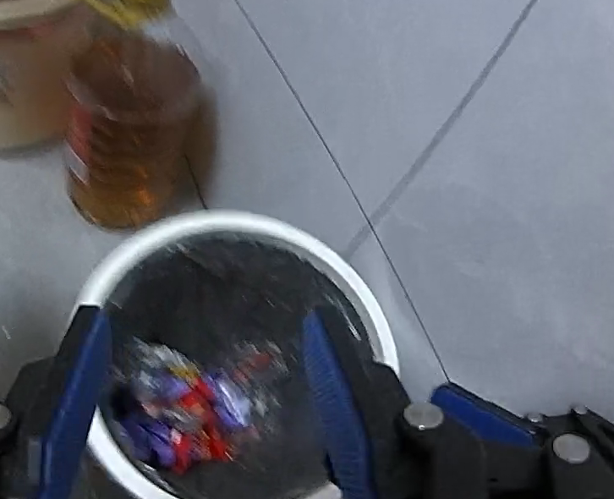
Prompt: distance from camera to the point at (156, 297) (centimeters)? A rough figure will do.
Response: 44 centimeters.

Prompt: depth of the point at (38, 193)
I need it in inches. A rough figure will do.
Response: 25 inches.

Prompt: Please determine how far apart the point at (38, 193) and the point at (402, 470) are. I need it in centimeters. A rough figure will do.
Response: 69 centimeters.

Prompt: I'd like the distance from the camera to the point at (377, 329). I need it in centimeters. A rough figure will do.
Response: 42 centimeters.

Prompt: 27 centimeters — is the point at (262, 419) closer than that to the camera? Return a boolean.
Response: False

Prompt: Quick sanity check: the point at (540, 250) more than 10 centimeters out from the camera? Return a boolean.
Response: True

